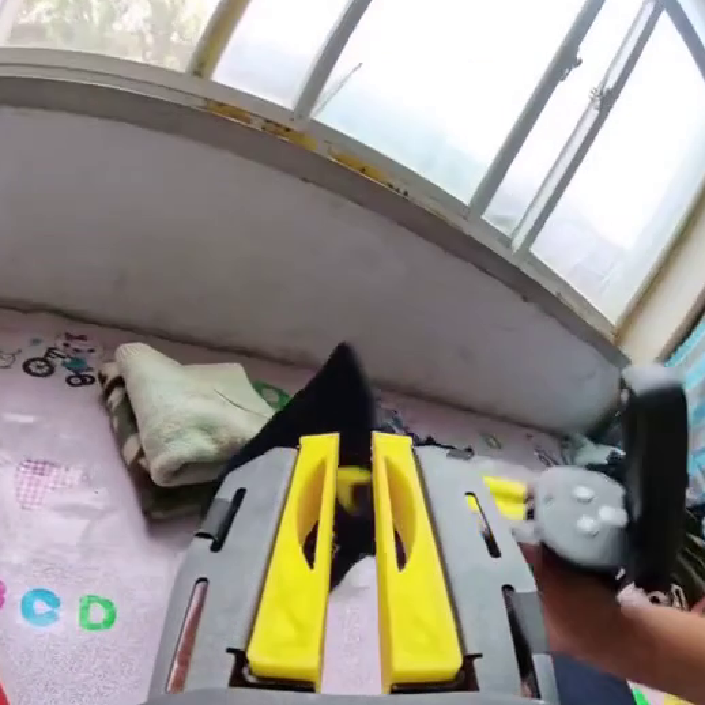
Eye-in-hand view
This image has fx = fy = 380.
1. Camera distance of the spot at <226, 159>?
80.8 centimeters
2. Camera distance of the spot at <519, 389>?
155.6 centimeters
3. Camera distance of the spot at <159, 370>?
58.8 centimeters
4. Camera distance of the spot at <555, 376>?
158.0 centimeters
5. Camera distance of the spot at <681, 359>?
162.0 centimeters
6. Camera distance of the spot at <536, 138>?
132.6 centimeters
